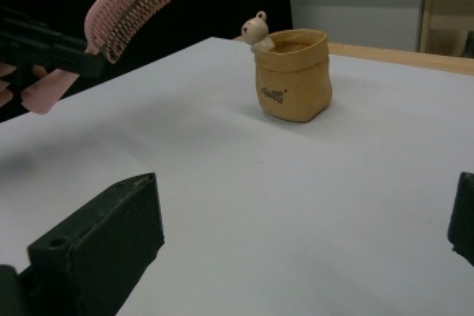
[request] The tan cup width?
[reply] Approx. 7.5 cm
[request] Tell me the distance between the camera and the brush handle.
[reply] Approx. 31.2 cm
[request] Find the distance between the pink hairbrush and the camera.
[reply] Approx. 28.2 cm
